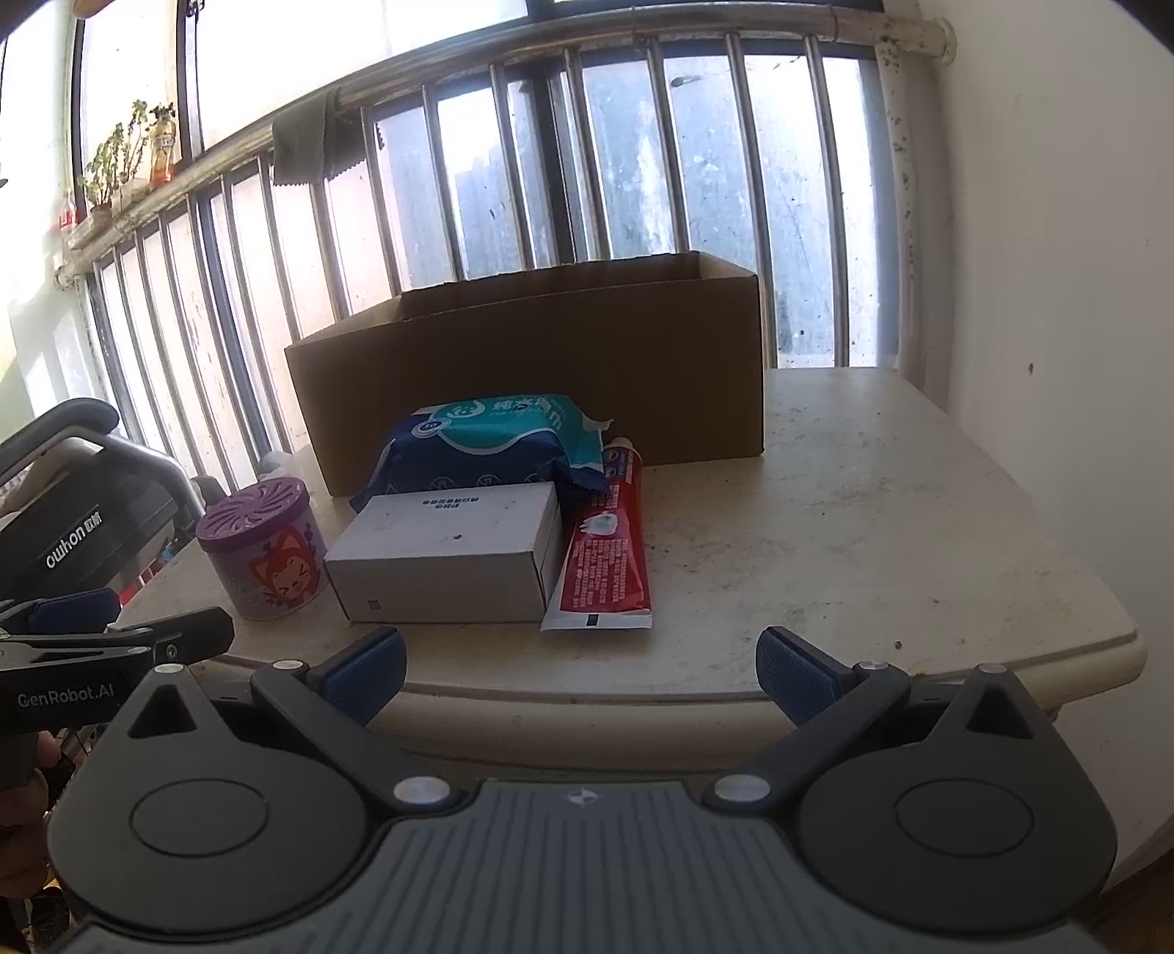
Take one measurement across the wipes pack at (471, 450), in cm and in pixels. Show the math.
True size ≈ 11.3 cm
Endpoints: (380, 456), (601, 443)
Size in the image = √((601 − 380)² + (456 − 443)²) = 221 px
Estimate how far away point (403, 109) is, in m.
0.68
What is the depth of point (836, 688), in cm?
8.8
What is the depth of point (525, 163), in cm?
73.1
